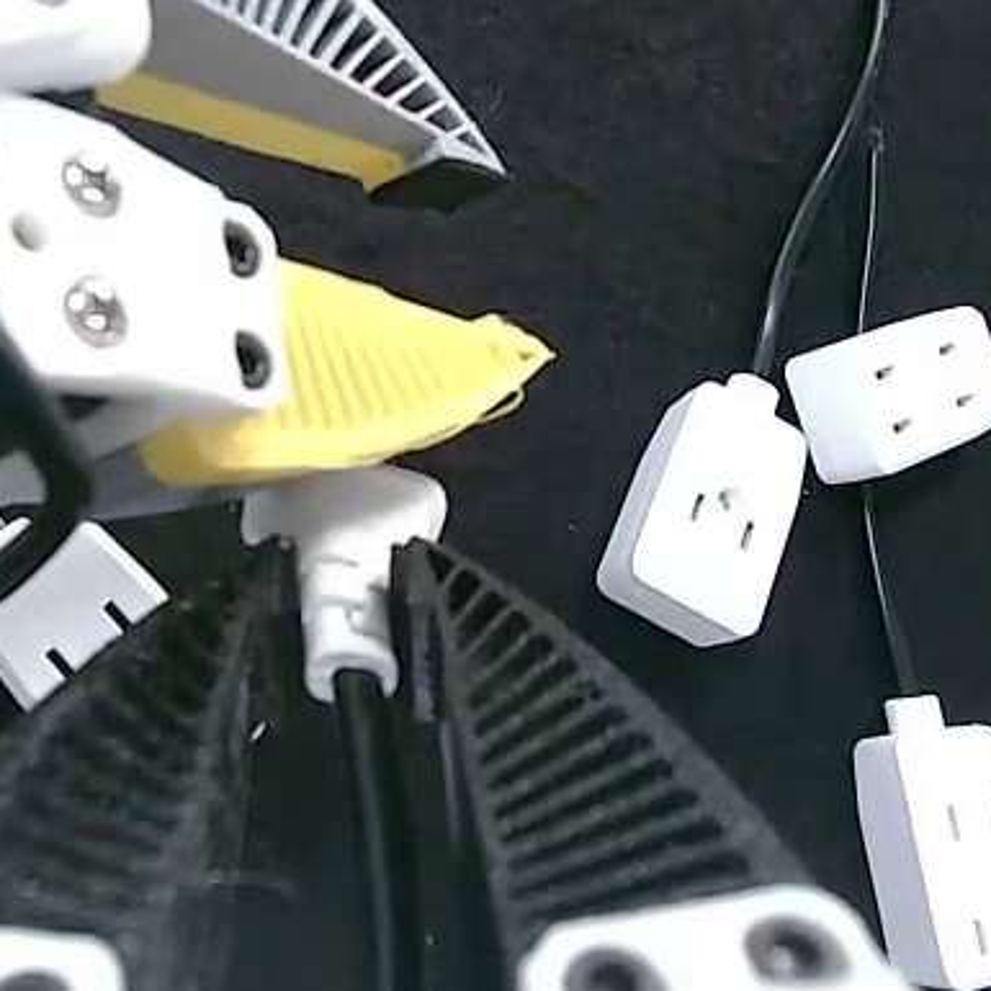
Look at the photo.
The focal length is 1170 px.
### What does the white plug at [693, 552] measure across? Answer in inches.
Measured across, the white plug at [693, 552] comes to 1.3 inches.

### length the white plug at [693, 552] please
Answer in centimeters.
From one end to the other, the white plug at [693, 552] is roughly 5.6 centimeters.

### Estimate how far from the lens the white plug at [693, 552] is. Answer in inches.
In this image, the depth of the white plug at [693, 552] is roughly 8.9 inches.

